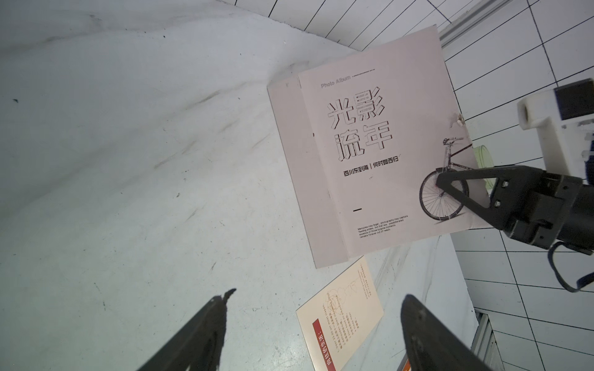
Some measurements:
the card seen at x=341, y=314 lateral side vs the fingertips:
right
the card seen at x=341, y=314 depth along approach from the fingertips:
0.117 m
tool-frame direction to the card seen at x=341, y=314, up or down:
down
